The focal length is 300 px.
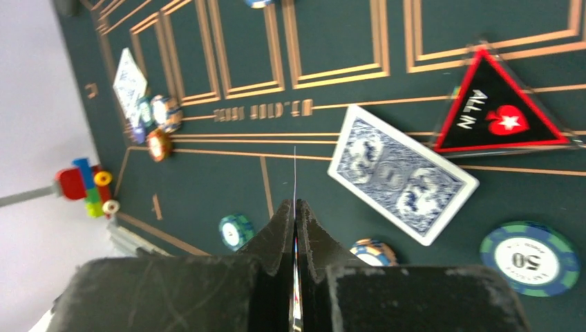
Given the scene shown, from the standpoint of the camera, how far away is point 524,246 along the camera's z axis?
151mm

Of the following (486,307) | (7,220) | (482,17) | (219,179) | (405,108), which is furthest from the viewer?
(7,220)

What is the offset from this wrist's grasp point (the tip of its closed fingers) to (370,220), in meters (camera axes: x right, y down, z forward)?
(0.055, 0.011, 0.075)

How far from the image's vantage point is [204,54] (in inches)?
11.94

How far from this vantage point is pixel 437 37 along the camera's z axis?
0.162 meters

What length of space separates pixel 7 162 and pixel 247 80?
638mm

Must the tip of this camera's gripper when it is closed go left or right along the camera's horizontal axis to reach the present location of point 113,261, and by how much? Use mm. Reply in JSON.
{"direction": "left", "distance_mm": 19}

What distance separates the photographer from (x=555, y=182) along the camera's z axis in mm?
144

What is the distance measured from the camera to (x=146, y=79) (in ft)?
1.318

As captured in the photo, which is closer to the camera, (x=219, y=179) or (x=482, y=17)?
(x=482, y=17)

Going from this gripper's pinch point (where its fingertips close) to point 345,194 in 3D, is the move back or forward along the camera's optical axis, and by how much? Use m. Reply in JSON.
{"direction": "forward", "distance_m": 0.084}

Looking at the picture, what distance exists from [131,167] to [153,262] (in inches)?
22.40

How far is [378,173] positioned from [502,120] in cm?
7.8

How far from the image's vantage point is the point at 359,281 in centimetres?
3.2

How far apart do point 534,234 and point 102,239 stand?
0.865 meters

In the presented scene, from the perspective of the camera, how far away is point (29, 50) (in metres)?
0.604

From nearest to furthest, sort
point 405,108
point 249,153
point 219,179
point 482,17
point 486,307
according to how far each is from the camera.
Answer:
point 486,307 → point 482,17 → point 405,108 → point 249,153 → point 219,179

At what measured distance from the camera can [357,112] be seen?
19.6 cm

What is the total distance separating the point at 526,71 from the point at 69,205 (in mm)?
847

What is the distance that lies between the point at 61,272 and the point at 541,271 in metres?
0.881

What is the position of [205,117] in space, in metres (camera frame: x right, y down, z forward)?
(-0.103, -0.058, 0.332)

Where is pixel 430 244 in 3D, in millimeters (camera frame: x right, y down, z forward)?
(87, 49, 196)

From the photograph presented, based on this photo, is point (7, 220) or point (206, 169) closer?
point (206, 169)

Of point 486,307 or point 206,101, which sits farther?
point 206,101

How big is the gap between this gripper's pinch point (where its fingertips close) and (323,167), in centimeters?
9.8

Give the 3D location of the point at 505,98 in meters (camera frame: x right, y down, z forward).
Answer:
(0.100, -0.035, 0.143)

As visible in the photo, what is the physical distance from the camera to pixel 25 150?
617 millimetres
